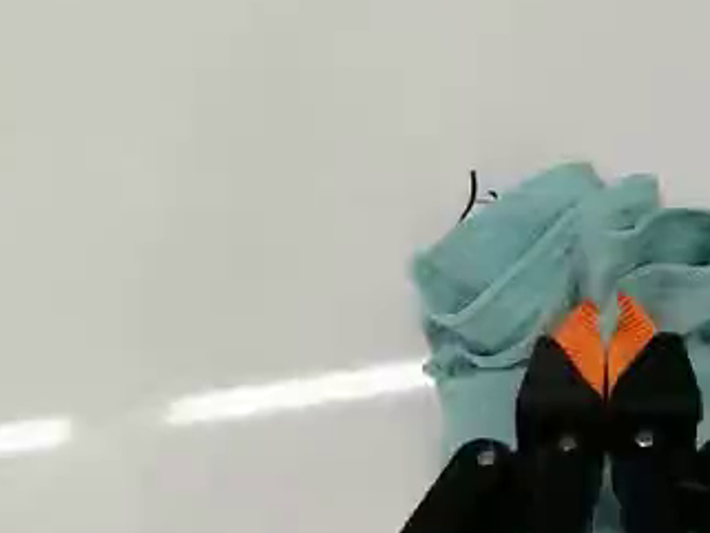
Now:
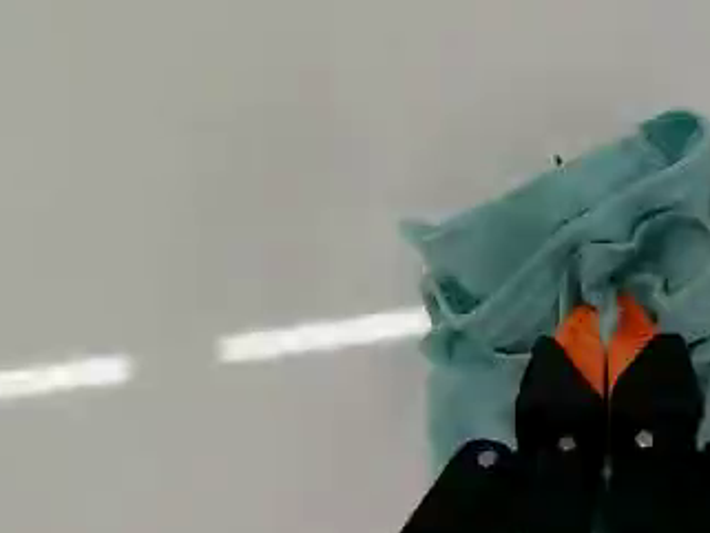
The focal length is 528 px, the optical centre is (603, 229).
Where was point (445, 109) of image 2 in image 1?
[378, 129]
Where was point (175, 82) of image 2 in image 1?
[142, 105]
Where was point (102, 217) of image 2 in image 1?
[64, 217]
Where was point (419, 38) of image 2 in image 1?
[359, 72]
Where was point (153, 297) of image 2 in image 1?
[103, 286]
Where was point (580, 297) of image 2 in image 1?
moved
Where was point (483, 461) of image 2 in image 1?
on the gripper
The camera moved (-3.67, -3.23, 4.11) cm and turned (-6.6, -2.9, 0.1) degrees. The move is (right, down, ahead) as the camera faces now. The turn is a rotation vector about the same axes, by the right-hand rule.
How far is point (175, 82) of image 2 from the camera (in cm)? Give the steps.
Match in image 1: (142, 105)
Lens distortion: too large to triangulate
Depth by eye ≈ 26.5 cm
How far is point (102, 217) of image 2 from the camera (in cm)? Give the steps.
Match in image 1: (64, 217)
Lens distortion: too large to triangulate
Depth by eye ≈ 24.6 cm
